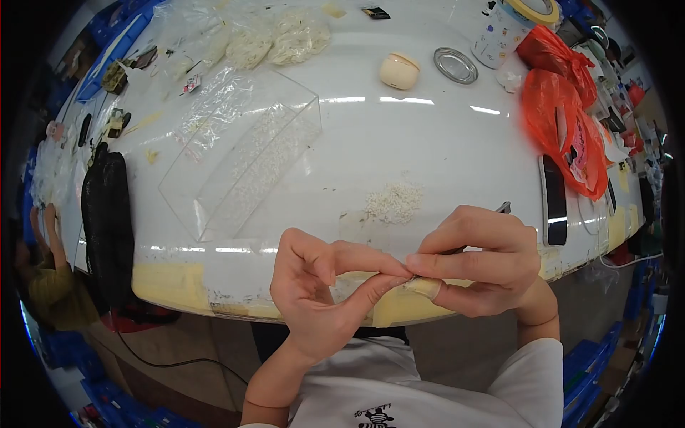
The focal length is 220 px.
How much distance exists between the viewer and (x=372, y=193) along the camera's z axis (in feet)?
0.788

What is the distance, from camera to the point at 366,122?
9.89 inches

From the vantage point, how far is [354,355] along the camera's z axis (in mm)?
317

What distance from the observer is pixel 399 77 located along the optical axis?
241 millimetres

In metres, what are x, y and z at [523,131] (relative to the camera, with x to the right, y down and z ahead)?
(0.294, -0.138, 0.249)

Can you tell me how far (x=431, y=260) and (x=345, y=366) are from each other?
11.00 inches

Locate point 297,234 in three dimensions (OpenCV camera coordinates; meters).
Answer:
(-0.025, 0.010, 0.119)

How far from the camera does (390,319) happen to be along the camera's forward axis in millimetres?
230

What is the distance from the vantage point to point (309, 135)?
24.5 centimetres

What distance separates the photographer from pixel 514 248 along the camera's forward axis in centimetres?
9.9

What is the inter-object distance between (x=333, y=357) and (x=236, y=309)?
7.26 inches

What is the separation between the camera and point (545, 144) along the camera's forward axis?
0.218 m

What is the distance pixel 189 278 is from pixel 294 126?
9.38 inches

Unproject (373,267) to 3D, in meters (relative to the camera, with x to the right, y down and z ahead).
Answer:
(0.019, 0.033, 0.136)

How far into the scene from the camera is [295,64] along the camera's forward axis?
0.848ft
